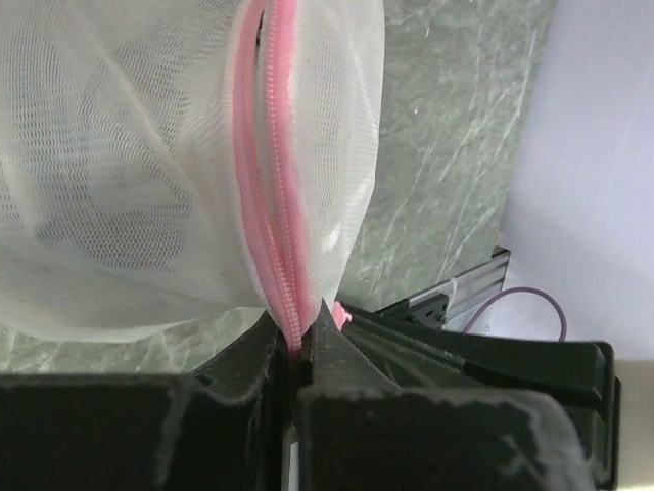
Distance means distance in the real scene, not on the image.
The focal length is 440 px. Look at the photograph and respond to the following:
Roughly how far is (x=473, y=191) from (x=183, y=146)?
49.9 cm

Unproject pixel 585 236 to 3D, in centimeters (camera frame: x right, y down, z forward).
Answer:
(36.3, -1.2, 62.2)

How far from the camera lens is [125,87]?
0.108 metres

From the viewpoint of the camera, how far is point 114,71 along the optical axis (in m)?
0.109

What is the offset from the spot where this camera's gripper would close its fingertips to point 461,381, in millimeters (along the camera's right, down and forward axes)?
(65, 39, 38)

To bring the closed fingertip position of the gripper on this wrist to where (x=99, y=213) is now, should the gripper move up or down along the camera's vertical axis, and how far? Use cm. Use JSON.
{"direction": "up", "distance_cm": 2.7}

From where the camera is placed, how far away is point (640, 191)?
22.16 inches

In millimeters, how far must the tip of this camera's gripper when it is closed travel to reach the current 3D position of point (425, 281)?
413

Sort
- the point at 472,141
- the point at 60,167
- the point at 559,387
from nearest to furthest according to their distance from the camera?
the point at 60,167
the point at 559,387
the point at 472,141

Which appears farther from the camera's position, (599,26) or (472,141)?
(599,26)

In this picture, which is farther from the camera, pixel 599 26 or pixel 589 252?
pixel 589 252

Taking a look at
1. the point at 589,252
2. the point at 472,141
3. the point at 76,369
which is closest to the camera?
the point at 76,369

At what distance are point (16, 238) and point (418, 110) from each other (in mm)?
367

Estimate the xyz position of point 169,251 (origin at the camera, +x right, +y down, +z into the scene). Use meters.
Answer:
(-0.041, 0.001, 0.114)

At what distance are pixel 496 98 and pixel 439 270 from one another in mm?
214

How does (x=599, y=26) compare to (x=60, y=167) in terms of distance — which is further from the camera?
(x=599, y=26)

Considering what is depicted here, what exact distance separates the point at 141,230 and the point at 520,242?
0.676 meters

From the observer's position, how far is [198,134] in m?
0.101

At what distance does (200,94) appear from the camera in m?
0.101

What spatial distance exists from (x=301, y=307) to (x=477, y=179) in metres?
0.492

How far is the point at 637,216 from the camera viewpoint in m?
0.570

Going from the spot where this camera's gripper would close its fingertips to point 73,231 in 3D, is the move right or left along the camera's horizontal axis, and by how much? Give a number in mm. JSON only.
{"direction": "left", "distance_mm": 58}

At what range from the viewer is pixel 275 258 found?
0.103m

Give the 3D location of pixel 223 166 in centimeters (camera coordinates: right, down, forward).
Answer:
(-2.3, -1.8, 9.9)

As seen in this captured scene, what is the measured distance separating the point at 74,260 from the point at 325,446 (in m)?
0.113

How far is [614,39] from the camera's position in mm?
553

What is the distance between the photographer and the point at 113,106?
4.24 inches
